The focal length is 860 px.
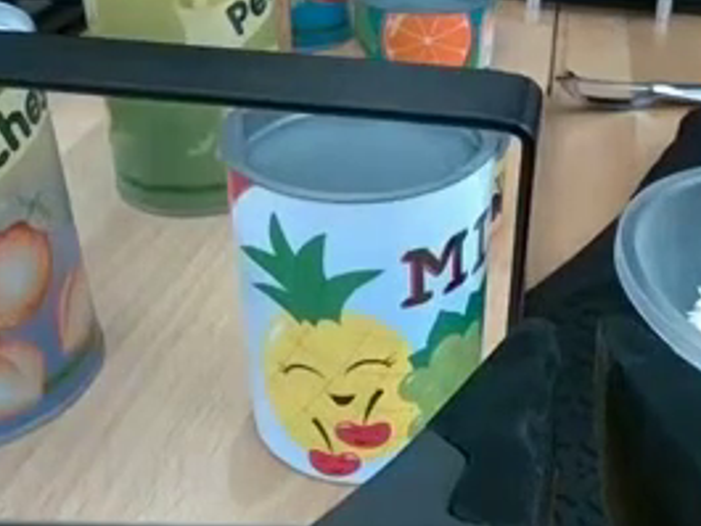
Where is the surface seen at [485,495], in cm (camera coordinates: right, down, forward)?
(1.0, 1.7, 6.3)

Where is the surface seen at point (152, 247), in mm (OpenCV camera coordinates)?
(-68, -6, 318)

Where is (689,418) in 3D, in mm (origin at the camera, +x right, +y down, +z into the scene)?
(30, 14, 74)

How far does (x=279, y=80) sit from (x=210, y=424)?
0.159 metres

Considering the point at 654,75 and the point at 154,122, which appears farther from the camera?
the point at 654,75

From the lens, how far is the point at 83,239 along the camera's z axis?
1.060 feet

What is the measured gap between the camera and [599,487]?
0.837 feet

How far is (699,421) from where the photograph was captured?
73 millimetres

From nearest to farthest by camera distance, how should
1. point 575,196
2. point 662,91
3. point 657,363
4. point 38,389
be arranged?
1. point 657,363
2. point 38,389
3. point 575,196
4. point 662,91

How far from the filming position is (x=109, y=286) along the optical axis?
0.981 feet

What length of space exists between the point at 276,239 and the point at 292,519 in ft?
0.240

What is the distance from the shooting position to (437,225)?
0.597 ft

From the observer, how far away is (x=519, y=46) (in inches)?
18.73

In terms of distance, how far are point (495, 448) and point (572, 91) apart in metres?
0.469

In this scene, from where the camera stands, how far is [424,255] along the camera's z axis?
0.185 meters

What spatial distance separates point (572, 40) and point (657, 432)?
1.925 feet

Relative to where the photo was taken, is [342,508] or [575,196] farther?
[575,196]

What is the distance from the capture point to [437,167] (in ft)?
0.593

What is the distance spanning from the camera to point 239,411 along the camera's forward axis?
0.247m

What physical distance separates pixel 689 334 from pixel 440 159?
0.342ft

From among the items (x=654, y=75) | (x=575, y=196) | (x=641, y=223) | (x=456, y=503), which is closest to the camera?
(x=456, y=503)

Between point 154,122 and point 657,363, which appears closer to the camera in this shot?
point 657,363

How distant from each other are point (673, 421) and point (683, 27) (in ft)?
2.123
